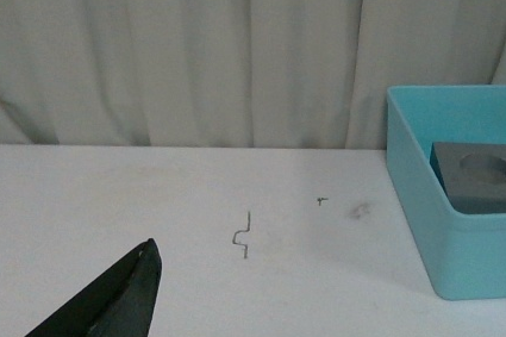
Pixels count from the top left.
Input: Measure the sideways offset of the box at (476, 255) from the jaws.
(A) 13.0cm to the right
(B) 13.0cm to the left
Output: (A) 13.0cm to the right
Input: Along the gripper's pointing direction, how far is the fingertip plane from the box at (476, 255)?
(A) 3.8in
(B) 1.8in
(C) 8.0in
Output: (C) 8.0in
